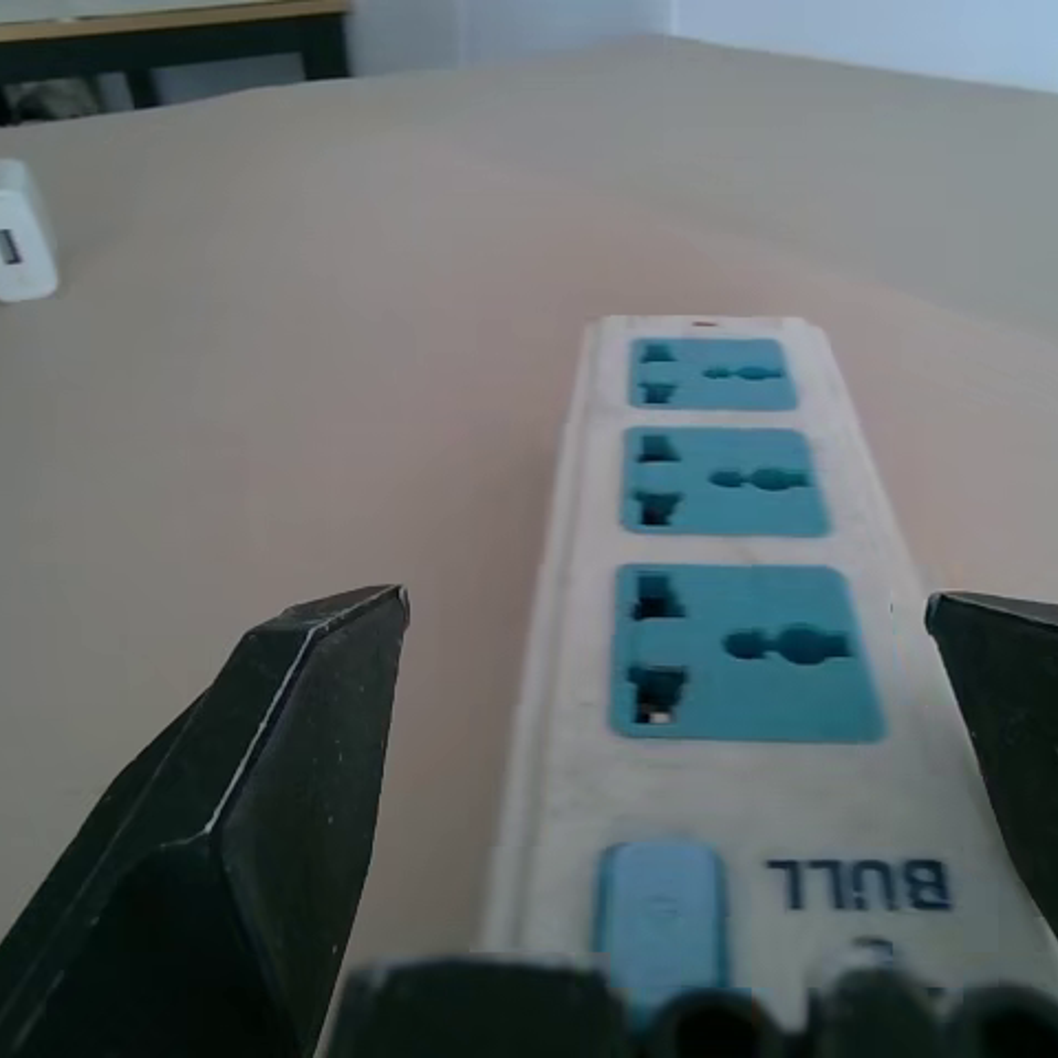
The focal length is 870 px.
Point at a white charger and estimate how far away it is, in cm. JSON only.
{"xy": [7, 232], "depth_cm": 30.1}
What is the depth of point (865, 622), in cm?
11.1
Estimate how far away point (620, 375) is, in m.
0.172
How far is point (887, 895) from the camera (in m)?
0.082
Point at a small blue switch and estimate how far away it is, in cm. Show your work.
Pixel: (660, 907)
Edges: (593, 934), (725, 928)
Apparent size = √((725 − 593)² + (934 − 928)²) = 132 px
Real size ≈ 1.2 cm
Distance from the camera = focal length × real size ÷ apparent size = 870 × 1.2 ÷ 132 = 7.9 cm
